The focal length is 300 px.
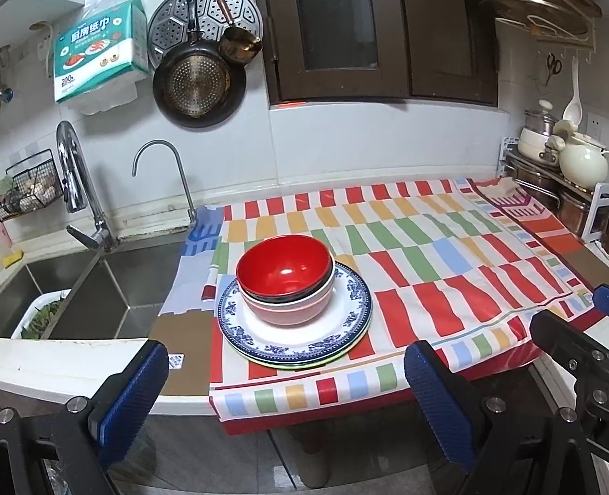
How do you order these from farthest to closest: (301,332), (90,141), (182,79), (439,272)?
(90,141) → (182,79) → (439,272) → (301,332)

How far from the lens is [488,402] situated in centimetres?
6.5

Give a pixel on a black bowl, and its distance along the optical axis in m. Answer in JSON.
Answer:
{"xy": [326, 277], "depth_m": 0.355}

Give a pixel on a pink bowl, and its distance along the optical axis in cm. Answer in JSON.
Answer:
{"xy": [290, 306], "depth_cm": 33.6}

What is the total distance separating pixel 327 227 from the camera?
0.65 m

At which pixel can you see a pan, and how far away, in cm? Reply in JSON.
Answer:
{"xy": [198, 81], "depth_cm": 57.0}

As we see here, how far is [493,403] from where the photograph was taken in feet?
0.21

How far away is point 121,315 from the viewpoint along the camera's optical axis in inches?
28.47

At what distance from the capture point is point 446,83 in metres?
0.73

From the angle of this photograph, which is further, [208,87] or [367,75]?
[367,75]

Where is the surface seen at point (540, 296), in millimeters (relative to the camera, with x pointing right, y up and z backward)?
(416, -80, -393)

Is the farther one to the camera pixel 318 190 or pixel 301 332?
pixel 318 190

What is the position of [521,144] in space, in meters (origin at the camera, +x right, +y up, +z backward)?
(0.661, 0.314, -0.682)

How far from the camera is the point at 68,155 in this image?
41.3cm

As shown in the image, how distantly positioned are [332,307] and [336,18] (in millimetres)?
692

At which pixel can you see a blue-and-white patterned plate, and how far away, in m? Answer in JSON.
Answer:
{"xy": [270, 336], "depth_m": 0.371}

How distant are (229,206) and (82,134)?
48.7 cm

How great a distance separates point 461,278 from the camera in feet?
1.51

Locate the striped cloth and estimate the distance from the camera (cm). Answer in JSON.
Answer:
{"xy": [411, 260], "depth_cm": 51.8}

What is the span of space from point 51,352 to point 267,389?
1.358 ft

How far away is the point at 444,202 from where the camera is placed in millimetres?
720

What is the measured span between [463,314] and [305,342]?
240 millimetres
